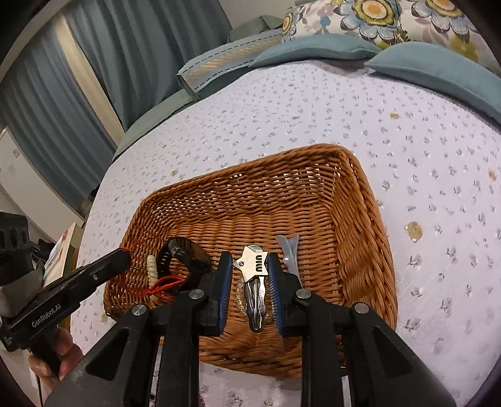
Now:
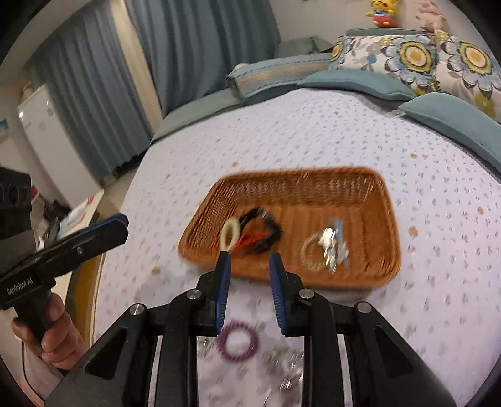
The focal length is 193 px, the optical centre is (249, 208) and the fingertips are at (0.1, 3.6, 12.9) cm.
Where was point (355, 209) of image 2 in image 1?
[319, 210]
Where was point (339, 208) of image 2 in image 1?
[294, 213]
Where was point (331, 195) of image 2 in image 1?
[279, 195]
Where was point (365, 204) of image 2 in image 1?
[333, 200]
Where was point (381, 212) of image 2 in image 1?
[357, 208]
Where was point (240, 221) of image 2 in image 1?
[157, 259]
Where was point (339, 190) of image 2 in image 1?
[290, 186]
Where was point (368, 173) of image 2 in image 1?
[330, 153]
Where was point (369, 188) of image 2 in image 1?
[335, 174]
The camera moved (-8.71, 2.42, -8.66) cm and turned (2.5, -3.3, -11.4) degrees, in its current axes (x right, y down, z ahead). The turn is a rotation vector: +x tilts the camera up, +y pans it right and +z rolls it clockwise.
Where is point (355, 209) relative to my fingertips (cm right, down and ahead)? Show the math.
In image 1: (319, 210)
Lens distortion: too large to triangulate
Estimated depth ≈ 27.7 cm
Right of the camera ≈ 17.1 cm
Down from the camera ≈ 0.2 cm
From the fingertips = (right, down, depth) - fingertips = (17.1, 0.2, 27.7) - (0.1, 3.6, 12.9) = (17.0, -3.4, 14.8) cm
Between the fingers? no
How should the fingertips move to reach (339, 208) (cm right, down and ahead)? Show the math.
In image 1: (294, 213)
Lens distortion: too large to triangulate
Estimated depth ≈ 28.9 cm
Right of the camera ≈ 14.6 cm
Down from the camera ≈ 0.1 cm
From the fingertips = (right, down, depth) - fingertips = (14.6, 0.1, 28.9) - (0.1, 3.6, 12.9) = (14.5, -3.5, 16.0) cm
Between the fingers? no
